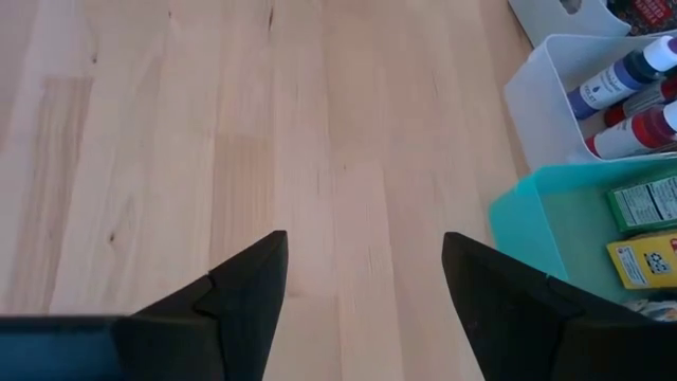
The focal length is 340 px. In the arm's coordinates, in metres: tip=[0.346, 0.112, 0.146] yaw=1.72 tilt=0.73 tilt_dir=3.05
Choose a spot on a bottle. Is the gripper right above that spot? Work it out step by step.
Bottle: pixel (640, 68)
Spot straight below the gripper: (306, 283)
Gap right in the image ≈ 0.290 m
Gap up in the image ≈ 0.188 m
Image right, in the arm's axes = (cos(yaw), sin(yaw)) = (cos(1.72), sin(1.72)) = (-0.149, 0.989)
Image up, in the arm's axes = (-sin(yaw), cos(yaw)) = (-0.989, -0.149)
Move = gap right × image right + gap up × image up = 0.290 × (-0.149, 0.989) + 0.188 × (-0.989, -0.149) = (-0.229, 0.259) m
Goal = tip + move = (0.346, 0.112) + (-0.229, 0.259) = (0.117, 0.371) m
Length of the move = √((-0.229)² + 0.259²) = 0.346 m
Lined up (within 0.02 m)? 0.346 ≥ 0.02, so no
